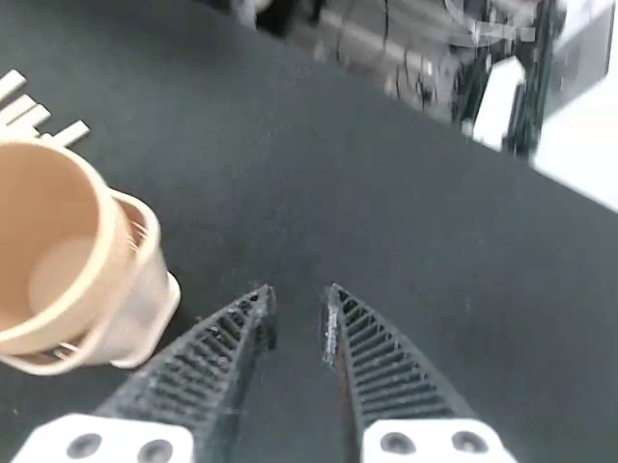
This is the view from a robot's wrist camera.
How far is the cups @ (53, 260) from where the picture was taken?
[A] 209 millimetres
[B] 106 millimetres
A

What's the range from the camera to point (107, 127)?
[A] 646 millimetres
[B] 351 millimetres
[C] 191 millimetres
B

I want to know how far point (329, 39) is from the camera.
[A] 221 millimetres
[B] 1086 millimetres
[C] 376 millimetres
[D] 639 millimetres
B

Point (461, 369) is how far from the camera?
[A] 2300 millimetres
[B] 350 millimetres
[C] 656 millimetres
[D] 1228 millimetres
B

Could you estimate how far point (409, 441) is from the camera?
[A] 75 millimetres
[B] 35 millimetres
A

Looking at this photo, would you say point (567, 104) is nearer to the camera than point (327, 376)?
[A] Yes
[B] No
B

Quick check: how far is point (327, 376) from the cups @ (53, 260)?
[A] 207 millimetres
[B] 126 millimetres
A

